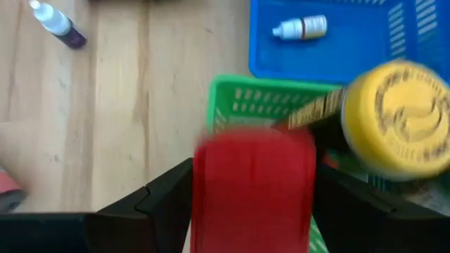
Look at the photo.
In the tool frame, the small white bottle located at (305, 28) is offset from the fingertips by 2.4 in right, 2.7 in up and 5.0 in forward.
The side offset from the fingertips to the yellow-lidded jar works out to 2.3 in right.
